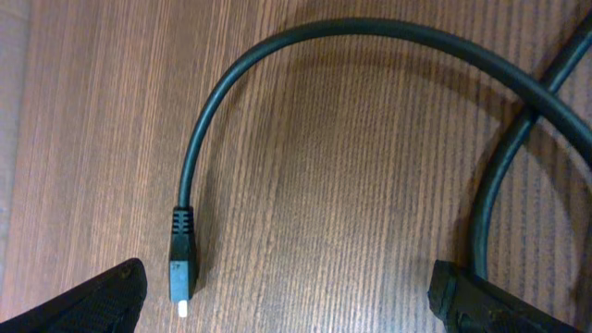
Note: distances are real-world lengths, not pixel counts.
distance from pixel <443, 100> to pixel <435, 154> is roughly 1.9 centimeters
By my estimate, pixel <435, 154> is 10.4 centimeters from the camera.
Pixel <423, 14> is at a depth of 10.8 centimeters.
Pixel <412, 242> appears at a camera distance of 10.6 centimeters.
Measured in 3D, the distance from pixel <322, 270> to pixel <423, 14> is 10.5 centimeters.
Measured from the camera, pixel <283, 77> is 13.6 centimeters away.
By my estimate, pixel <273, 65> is 13.9 centimeters from the camera.
